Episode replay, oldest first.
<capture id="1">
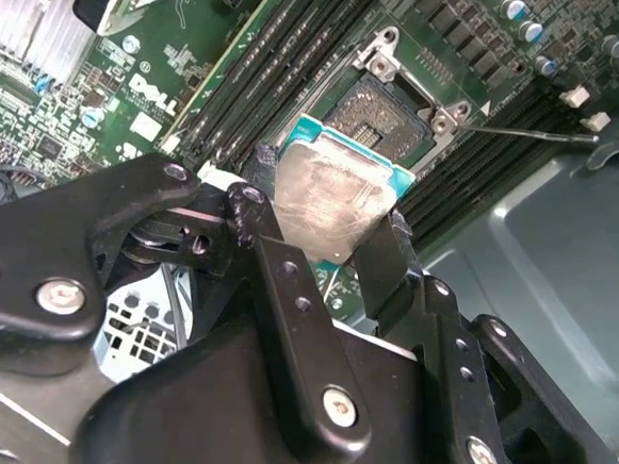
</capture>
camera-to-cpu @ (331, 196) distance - 6in
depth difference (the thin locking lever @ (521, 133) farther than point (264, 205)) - 4in
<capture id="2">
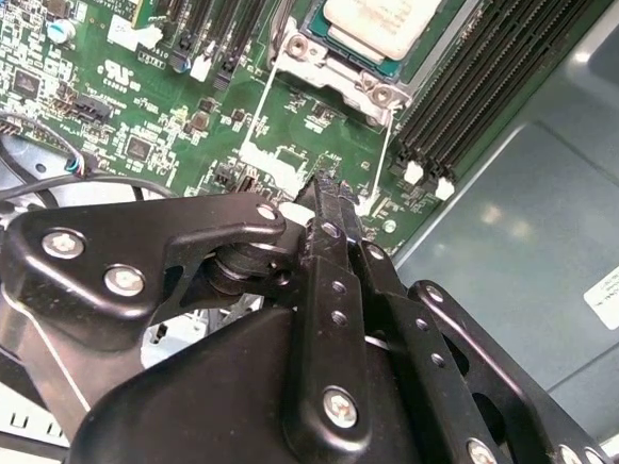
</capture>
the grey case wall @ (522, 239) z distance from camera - 7in
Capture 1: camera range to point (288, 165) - 5in
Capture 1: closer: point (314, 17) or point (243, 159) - Point (314, 17)
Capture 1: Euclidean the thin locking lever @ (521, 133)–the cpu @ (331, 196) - 5in
